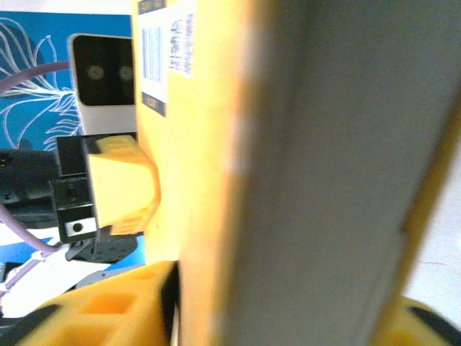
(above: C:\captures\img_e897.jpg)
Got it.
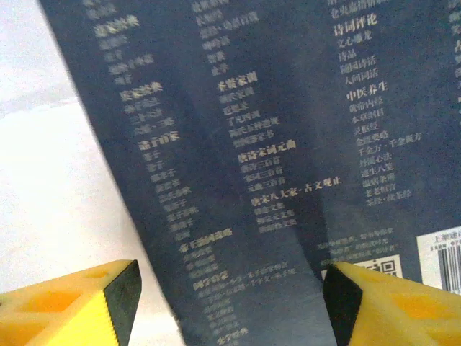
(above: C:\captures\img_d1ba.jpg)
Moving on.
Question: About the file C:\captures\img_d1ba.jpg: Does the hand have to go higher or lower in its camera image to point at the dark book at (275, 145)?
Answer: Up.

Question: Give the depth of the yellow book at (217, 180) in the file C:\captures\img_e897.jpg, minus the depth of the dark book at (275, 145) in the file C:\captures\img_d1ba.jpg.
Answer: -2.6cm.

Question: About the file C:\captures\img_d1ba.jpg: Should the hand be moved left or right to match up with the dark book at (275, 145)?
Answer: Right.

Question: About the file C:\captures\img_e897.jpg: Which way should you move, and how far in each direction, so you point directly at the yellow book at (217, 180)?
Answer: Left: 0.3cm and up: 4.8cm.

